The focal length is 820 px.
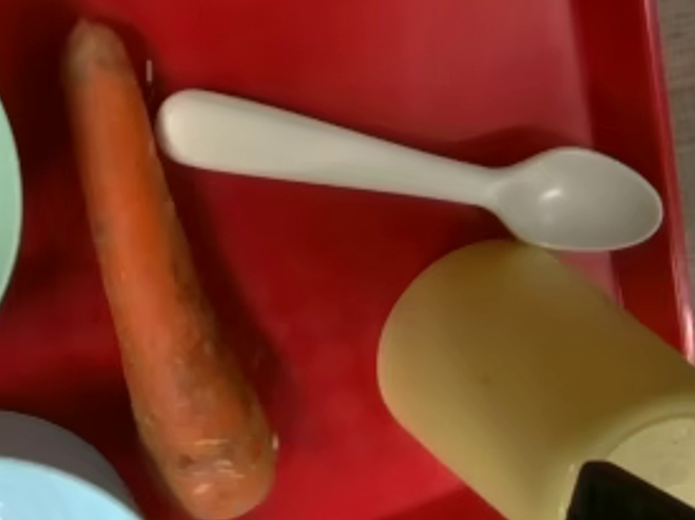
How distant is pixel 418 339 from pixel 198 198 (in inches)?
3.09

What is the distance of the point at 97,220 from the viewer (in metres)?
0.212

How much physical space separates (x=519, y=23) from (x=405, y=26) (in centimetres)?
3.5

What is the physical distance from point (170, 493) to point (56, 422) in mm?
46

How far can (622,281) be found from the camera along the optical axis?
29.5 centimetres

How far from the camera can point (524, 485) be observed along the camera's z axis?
0.213 metres

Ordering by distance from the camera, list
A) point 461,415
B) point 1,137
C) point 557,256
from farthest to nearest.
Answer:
point 557,256 → point 461,415 → point 1,137

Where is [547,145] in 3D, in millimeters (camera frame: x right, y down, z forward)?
(60, -36, 272)

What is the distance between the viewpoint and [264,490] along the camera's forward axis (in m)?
0.237

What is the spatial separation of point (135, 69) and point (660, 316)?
187mm

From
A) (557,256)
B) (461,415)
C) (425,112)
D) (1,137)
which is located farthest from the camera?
(557,256)

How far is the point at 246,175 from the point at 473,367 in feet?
0.269

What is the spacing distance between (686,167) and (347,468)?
0.490ft

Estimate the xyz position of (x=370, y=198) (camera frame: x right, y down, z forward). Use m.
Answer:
(0.006, -0.019, 0.256)

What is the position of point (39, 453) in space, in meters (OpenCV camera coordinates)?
(-0.084, 0.053, 0.216)

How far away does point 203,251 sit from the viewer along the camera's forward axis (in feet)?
0.805

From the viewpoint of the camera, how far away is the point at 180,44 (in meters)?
0.224

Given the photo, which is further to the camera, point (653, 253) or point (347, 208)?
point (653, 253)

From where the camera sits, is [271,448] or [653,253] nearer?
[271,448]

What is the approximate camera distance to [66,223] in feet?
0.754

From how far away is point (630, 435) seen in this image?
0.202m

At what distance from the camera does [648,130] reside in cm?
26.5
